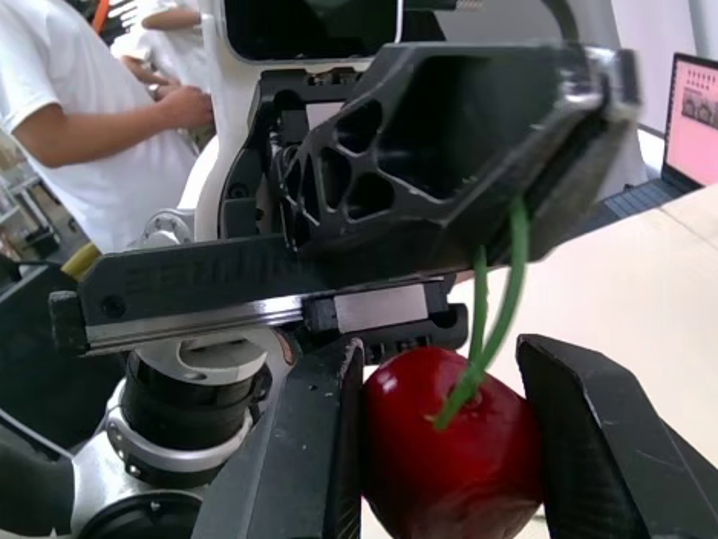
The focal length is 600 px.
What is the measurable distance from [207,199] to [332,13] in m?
0.05

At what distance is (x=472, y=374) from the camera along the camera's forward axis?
80 mm

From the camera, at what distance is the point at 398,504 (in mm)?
79

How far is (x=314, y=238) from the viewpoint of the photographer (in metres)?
0.09

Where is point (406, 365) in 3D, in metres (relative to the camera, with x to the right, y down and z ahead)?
(0.007, 0.014, 0.088)

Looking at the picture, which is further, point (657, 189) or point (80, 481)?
point (657, 189)

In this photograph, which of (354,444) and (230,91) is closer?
(354,444)

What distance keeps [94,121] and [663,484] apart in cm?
117.1

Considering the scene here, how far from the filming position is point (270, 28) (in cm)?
13.9

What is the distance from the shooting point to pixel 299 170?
0.10 metres

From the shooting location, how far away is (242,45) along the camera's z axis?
0.456 ft

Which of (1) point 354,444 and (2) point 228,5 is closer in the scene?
(1) point 354,444

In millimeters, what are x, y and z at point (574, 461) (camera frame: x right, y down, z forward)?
(27, 24, 71)

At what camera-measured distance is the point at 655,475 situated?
2.34 inches

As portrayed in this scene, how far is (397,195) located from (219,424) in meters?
0.23

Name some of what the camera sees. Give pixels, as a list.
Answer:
- green stem (479, 323)

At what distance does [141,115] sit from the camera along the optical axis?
1.12 m
